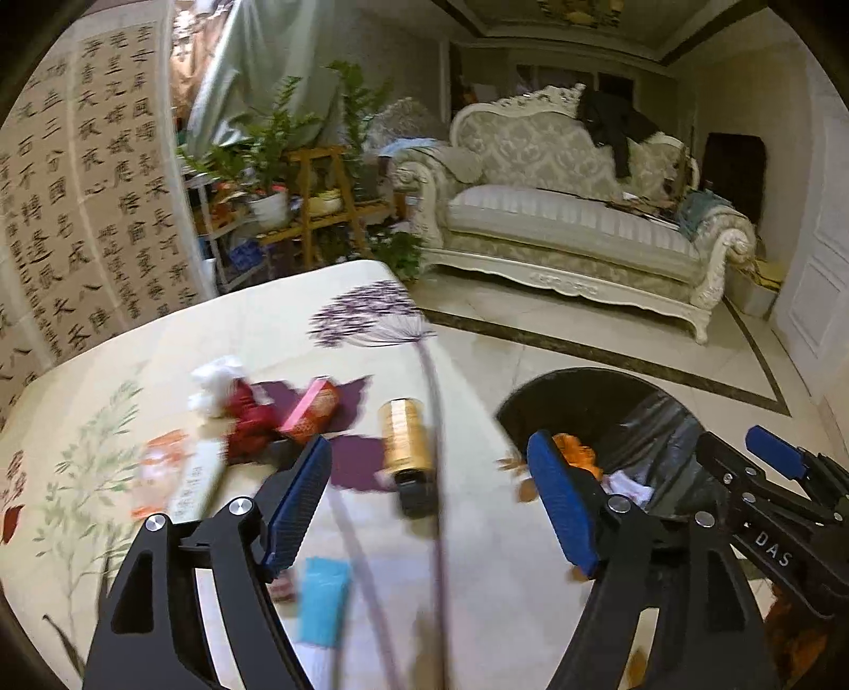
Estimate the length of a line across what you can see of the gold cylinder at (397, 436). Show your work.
Actual size ≈ 2.4 cm
Endpoints: (382, 438), (424, 433)
Size in pixels = √((424 - 382)² + (438 - 433)²) = 42 px
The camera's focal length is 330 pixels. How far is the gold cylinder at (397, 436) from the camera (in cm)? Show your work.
Distance from the camera = focal length × actual size / size in pixels = 330 × 2.4 / 42 = 18.9 cm
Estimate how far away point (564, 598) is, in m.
0.118
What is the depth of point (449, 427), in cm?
20.9
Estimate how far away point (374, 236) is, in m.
1.508
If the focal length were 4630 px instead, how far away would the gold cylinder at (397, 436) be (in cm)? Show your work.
Distance from the camera = focal length × actual size / size in pixels = 4630 × 2.4 / 42 = 264.6 cm
